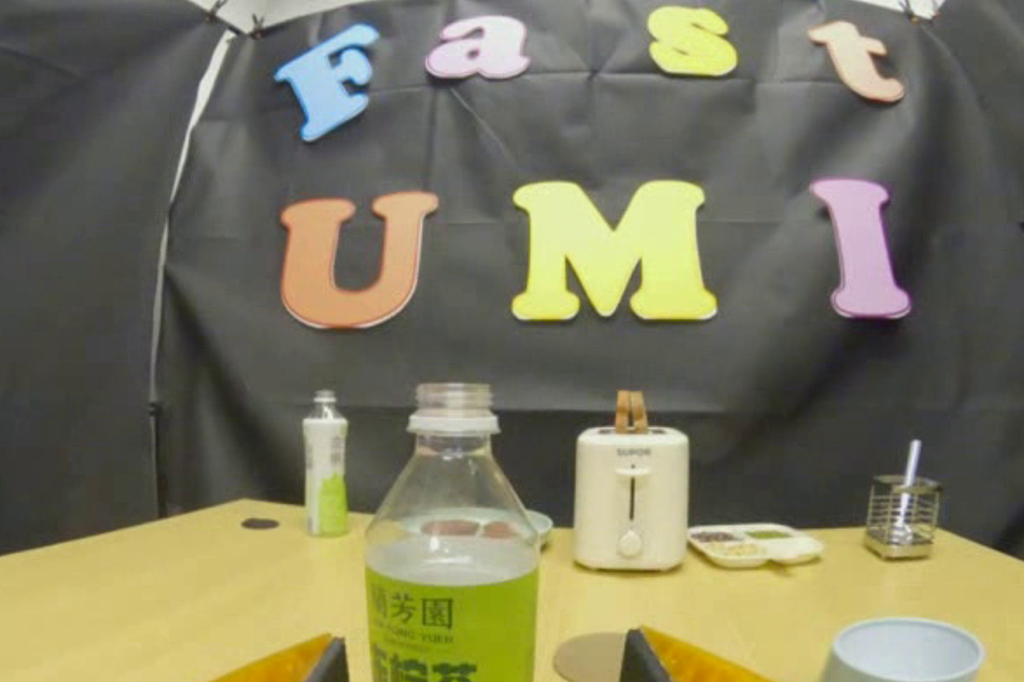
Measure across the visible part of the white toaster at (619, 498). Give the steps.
True span ≈ 11.7 cm
Edge pixels: (574, 498), (686, 498)
Apparent span = 686 - 574 = 112 px
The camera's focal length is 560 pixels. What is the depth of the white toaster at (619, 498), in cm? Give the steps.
Depth = focal length * true span / apparent span = 560 * 11.7 / 112 = 58.5 cm
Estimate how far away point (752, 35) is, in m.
0.826
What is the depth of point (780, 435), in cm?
82.6
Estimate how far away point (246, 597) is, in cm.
43.6
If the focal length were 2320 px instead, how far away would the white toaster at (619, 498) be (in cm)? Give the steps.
Depth = focal length * true span / apparent span = 2320 * 11.7 / 112 = 242.4 cm
